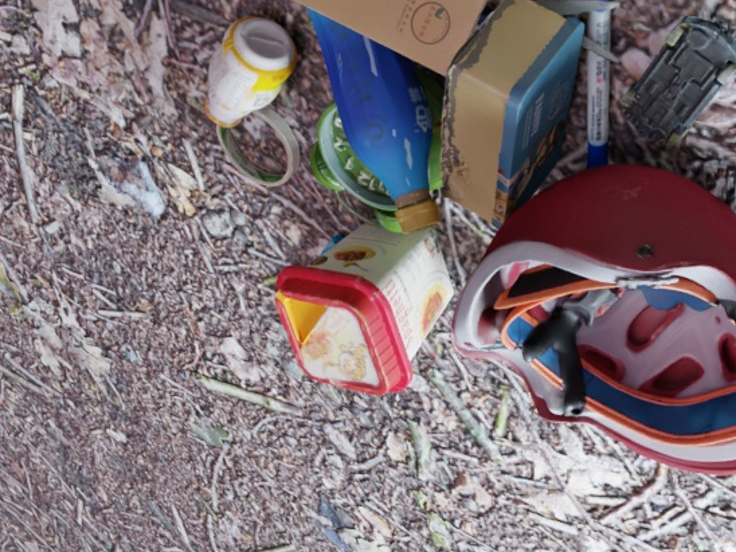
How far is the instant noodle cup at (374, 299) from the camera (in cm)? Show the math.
Opposite edges: (274, 294), (453, 294)
True span: about 15.1 cm
Apparent span = 453 - 274 = 179 px
Focal length: about 1230 px
Distance = focal length * true span / apparent span = 1230 * 15.1 / 179 = 103.8 cm
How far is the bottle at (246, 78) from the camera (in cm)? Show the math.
Opposite edges: (276, 22), (217, 125)
True span: about 9.9 cm
Apparent span = sqrt((276 - 217)^2 + (125 - 22)^2) = 119 px
Distance = focal length * true span / apparent span = 1230 * 9.9 / 119 = 102.3 cm
